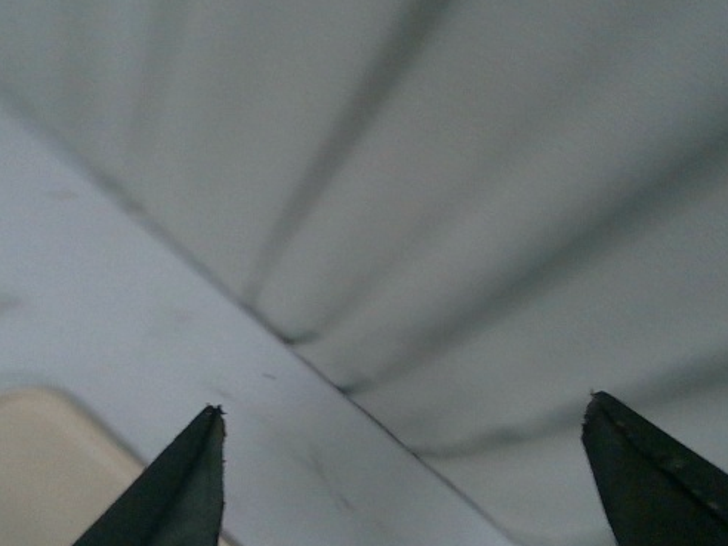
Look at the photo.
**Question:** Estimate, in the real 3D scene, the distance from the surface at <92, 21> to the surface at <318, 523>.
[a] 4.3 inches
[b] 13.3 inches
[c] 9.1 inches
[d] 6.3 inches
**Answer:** [b] 13.3 inches

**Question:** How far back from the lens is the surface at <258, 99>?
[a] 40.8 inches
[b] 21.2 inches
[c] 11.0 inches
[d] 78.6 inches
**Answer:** [c] 11.0 inches

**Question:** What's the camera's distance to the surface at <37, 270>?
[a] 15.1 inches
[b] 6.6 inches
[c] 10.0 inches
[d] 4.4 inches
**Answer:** [a] 15.1 inches

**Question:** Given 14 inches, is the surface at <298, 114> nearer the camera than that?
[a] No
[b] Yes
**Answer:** [b] Yes

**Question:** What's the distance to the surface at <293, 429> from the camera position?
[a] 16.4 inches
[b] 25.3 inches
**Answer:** [a] 16.4 inches

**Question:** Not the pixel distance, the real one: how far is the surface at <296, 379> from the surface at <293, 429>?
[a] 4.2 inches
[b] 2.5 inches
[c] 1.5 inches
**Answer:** [c] 1.5 inches

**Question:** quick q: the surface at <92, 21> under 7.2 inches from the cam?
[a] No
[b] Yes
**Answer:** [a] No

